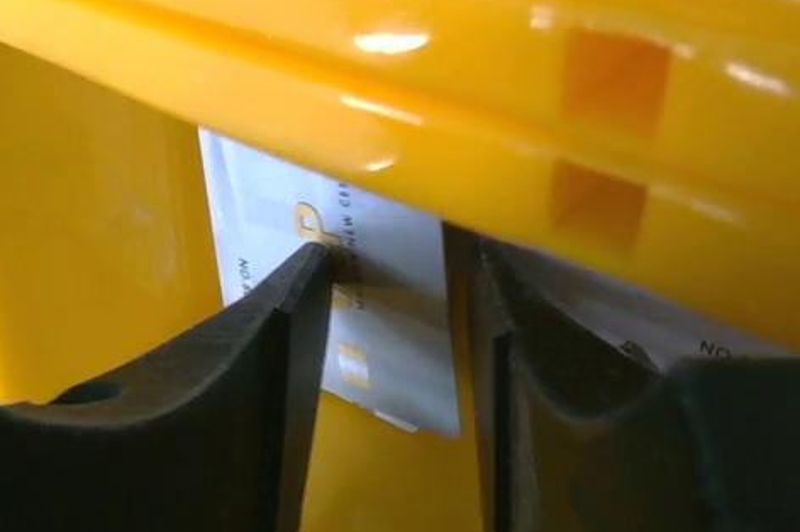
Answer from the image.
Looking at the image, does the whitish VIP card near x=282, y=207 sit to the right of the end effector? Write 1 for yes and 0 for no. 0
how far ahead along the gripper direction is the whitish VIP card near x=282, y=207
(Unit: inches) 0.3in from the fingertips.
